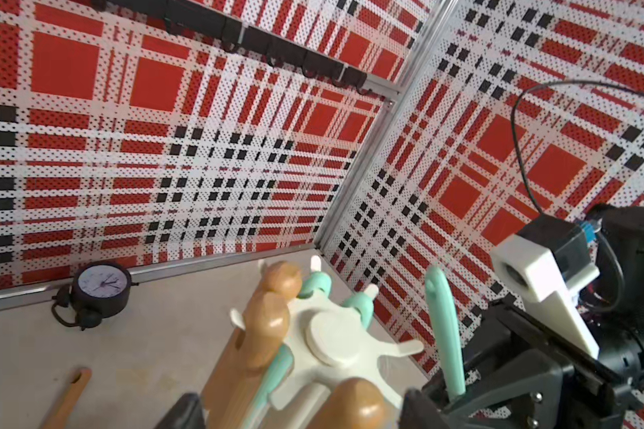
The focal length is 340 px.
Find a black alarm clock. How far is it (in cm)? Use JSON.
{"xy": [97, 293], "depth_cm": 55.3}
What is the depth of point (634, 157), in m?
0.57
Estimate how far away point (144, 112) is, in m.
0.52
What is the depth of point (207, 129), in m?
0.61
